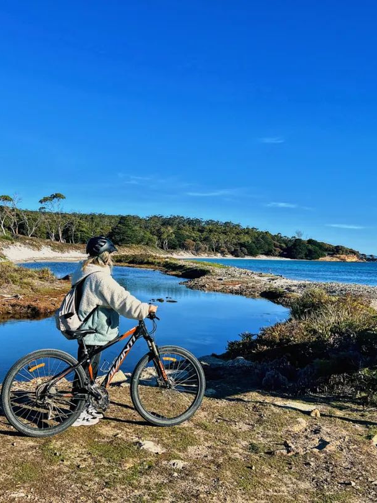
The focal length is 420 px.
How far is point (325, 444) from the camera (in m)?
4.62
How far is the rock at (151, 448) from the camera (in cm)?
435.2
